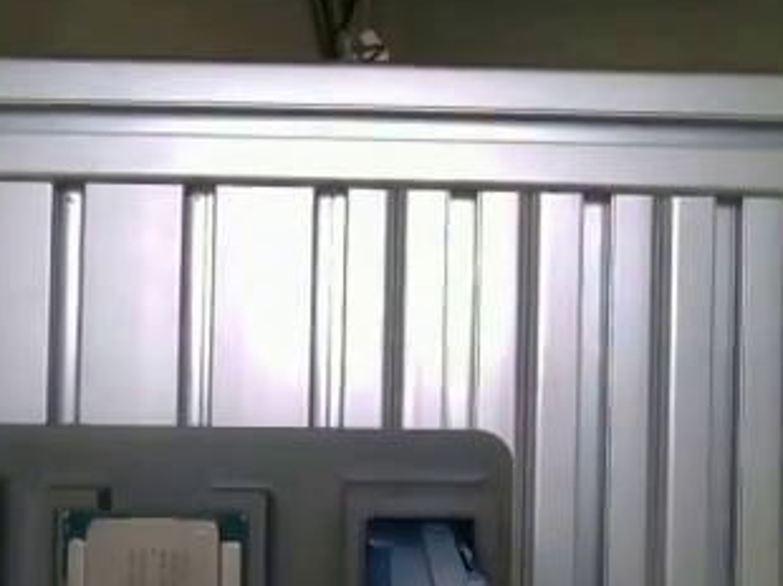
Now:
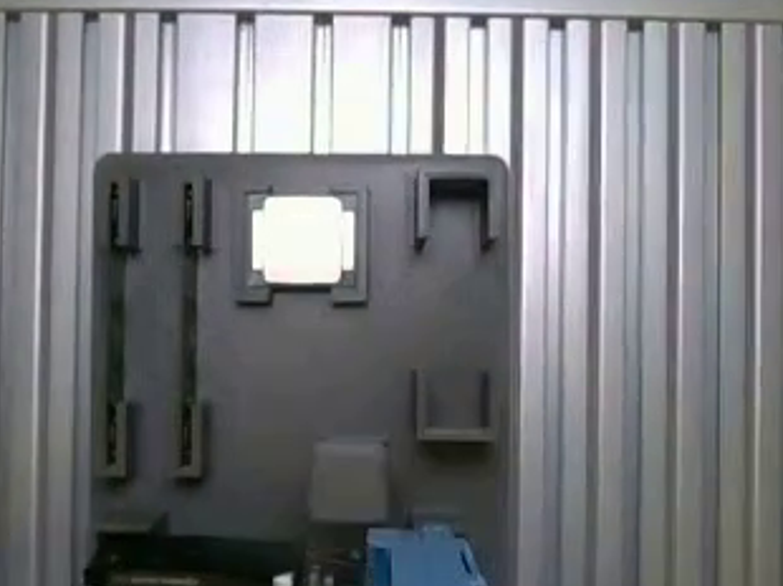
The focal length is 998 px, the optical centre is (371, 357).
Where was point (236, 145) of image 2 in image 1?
[54, 402]
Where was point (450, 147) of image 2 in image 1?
[413, 408]
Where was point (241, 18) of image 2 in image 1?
[61, 188]
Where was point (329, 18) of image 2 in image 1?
[210, 188]
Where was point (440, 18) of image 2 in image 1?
[401, 187]
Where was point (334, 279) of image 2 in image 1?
out of view
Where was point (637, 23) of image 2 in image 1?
[731, 197]
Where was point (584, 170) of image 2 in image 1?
[641, 449]
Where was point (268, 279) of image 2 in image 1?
out of view
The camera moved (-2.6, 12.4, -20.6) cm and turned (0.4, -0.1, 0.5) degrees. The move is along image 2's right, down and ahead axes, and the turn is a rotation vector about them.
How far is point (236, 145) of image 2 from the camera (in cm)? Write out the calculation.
In image 1: (54, 402)
Lens distortion: small
Corrected for the turn = (54, 402) rotated by (-0.4, 0.1, -0.5) degrees = (56, 412)
Parallax in y = 412 - 145 = 267 px
Pixels from centre = 412 - 357 = 55 px
Depth = (focal length * move down - pixels from centre * move ahead) / parallax = (998 * 12.4 - 55 * (-20.6)) / 267 = (12375.2 - (-1133)) / 267 = 13508.2 / 267 = 50.6 cm
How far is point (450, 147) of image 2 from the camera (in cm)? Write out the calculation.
In image 1: (413, 408)
Lens distortion: small
Corrected for the turn = (413, 408) rotated by (-0.4, 0.1, -0.5) degrees = (415, 415)
Parallax in y = 415 - 147 = 268 px
Pixels from centre = 415 - 357 = 58 px
Depth = (focal length * move down - pixels from centre * move ahead) / parallax = (998 * 12.4 - 58 * (-20.6)) / 268 = (12375.2 - (-1194.8)) / 268 = 13570 / 268 = 50.6 cm
